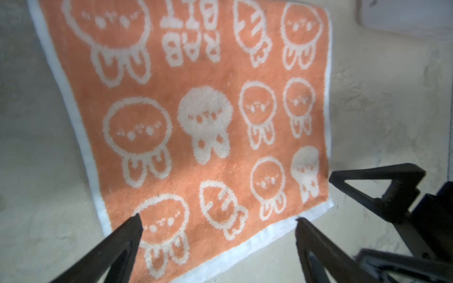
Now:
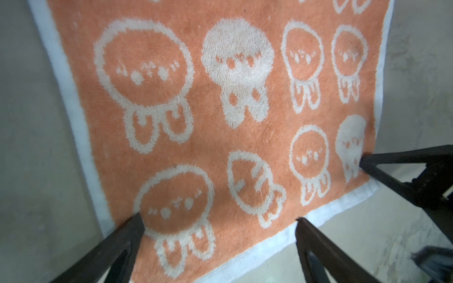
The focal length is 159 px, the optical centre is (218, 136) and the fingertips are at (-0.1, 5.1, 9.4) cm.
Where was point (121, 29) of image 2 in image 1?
[121, 105]
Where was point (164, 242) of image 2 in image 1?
[151, 250]
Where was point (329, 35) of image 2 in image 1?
[281, 87]
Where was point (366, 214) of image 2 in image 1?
[322, 228]
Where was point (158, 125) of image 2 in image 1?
[146, 166]
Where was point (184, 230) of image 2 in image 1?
[166, 240]
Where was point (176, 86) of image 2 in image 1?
[159, 138]
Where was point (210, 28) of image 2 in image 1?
[183, 96]
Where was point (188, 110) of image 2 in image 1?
[168, 154]
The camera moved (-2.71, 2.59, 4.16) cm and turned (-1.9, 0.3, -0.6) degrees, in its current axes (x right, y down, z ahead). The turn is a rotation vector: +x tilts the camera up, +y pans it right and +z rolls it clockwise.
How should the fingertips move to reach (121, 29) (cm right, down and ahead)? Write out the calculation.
Same point in image 1: (121, 105)
Lens distortion: small
Corrected for the turn = (121, 105) rotated by (1.9, -0.3, 0.6) degrees = (120, 98)
Parallax in y = 98 - 29 = 69 px
Pixels from centre = 98 - 136 = -38 px
Depth = (focal length * move down - pixels from centre * move ahead) / parallax = (159 * 2.59 - (-38) * 4.16) / 69 = (411.81 - (-158.08)) / 69 = 569.89 / 69 = 8.3 cm
Right of the camera ~ -5.0 cm
Down from the camera ~ -5.3 cm
From the fingertips = (right, down, depth) - fingertips = (-5.0, -5.3, 8.3) - (-0.1, 5.1, 9.4) = (-4.9, -10.4, -1.1) cm
Between the fingers? no
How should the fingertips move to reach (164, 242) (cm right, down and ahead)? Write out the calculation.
Same point in image 1: (151, 250)
Lens distortion: small
Corrected for the turn = (151, 250) rotated by (1.9, -0.3, 0.6) degrees = (150, 242)
Parallax in x = 150 - 164 = -14 px
Pixels from centre = 150 - 218 = -68 px
Depth = (focal length * move right - pixels from centre * move ahead) / parallax = (159 * (-2.71) - (-68) * 4.16) / (-14) = (-430.89 - (-282.88)) / (-14) = -148.01 / (-14) = 10.6 cm
Right of the camera ~ -3.6 cm
Down from the camera ~ 6.6 cm
From the fingertips = (right, down, depth) - fingertips = (-3.6, 6.6, 10.6) - (-0.1, 5.1, 9.4) = (-3.5, 1.5, 1.2) cm
Between the fingers? no
